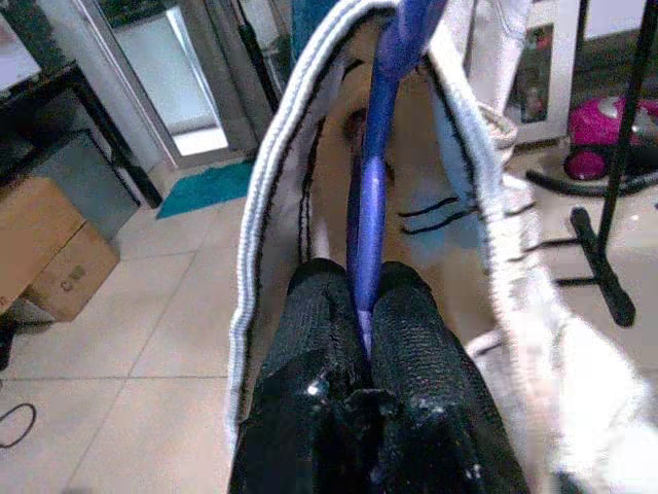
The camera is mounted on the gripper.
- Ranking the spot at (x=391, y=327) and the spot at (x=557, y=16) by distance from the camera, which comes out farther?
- The spot at (x=557, y=16).
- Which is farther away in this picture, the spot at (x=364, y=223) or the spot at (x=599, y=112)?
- The spot at (x=599, y=112).
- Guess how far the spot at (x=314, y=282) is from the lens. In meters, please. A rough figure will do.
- 0.08m.
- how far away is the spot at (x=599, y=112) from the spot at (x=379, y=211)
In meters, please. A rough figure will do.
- 1.26m.
